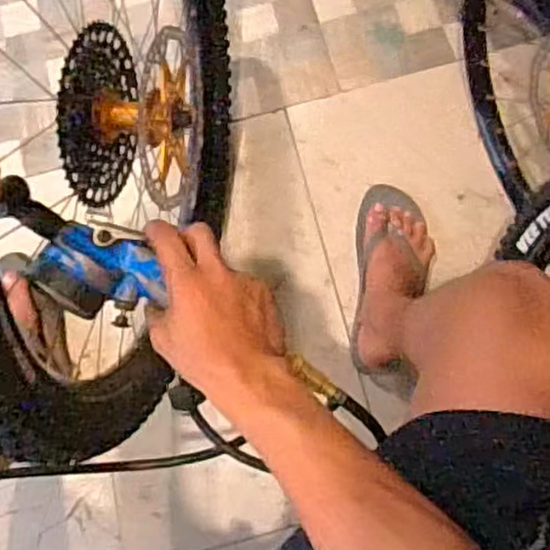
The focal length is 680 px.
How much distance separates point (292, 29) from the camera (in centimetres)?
111.8

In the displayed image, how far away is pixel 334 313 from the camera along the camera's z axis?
1033mm

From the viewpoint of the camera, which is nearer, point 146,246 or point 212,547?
point 146,246

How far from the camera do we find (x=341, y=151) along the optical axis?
3.592ft

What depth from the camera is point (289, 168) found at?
42.52 inches

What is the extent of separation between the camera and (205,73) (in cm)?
99.8

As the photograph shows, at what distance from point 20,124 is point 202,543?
0.725m

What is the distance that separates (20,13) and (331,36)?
0.548 metres

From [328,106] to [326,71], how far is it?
0.062 metres

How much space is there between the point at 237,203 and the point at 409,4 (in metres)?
0.453

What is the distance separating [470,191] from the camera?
3.467 feet

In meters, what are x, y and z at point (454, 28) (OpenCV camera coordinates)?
(0.299, -0.410, 1.074)

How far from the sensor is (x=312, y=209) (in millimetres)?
1062

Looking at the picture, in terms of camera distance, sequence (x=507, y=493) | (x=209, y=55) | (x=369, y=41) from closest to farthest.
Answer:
(x=507, y=493), (x=209, y=55), (x=369, y=41)

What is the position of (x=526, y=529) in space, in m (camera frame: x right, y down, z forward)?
(0.177, 0.174, 0.506)

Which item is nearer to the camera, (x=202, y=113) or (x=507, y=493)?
(x=507, y=493)

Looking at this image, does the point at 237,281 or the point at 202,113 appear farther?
the point at 202,113

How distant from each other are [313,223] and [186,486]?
1.352ft

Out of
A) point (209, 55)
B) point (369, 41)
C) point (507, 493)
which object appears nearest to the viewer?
point (507, 493)

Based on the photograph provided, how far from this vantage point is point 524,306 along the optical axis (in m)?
0.519

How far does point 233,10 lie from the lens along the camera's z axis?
1119 millimetres

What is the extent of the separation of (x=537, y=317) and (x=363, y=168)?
24.34 inches

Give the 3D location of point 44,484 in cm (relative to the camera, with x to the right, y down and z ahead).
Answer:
(-31.7, 28.1, 102.5)
